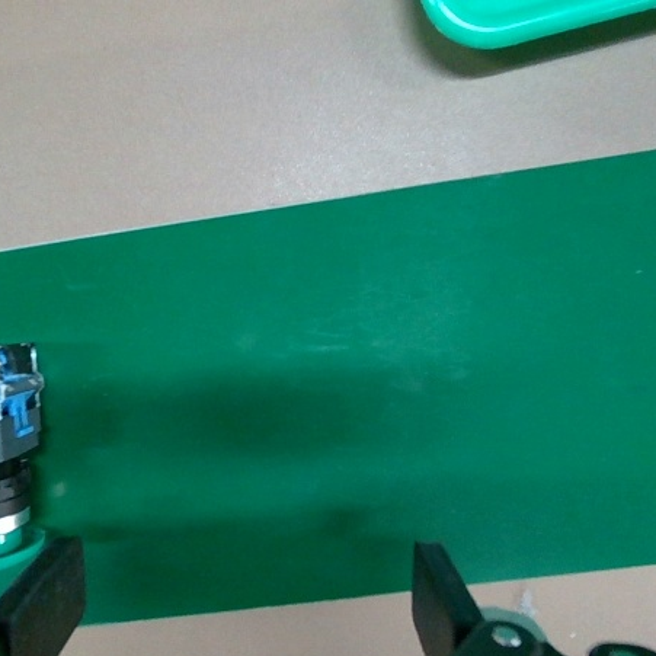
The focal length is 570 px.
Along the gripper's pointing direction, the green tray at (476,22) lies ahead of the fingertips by 0.090 m.
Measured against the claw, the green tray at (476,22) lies right.
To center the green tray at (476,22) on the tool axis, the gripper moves 0.089 m to the right and 0.188 m up.
